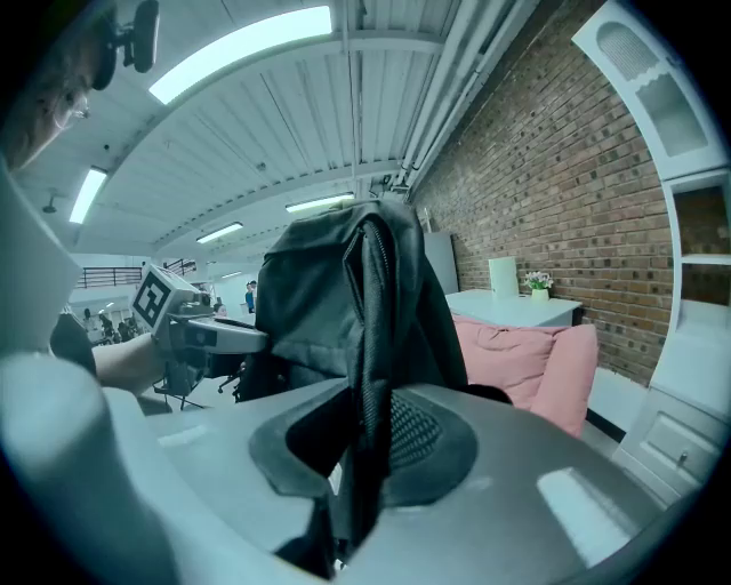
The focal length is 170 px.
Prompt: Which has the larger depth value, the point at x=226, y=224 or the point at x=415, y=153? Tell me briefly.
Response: That's the point at x=226, y=224.

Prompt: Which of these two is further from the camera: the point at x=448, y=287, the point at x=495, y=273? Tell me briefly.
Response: I think the point at x=448, y=287.

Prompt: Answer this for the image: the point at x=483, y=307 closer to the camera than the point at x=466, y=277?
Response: Yes.

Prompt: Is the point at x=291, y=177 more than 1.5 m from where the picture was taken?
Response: Yes.

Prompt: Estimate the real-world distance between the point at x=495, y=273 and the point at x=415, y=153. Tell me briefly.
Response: Around 1.90 m, point to point.

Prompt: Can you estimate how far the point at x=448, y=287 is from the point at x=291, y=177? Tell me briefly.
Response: It comes to 2.91 m.

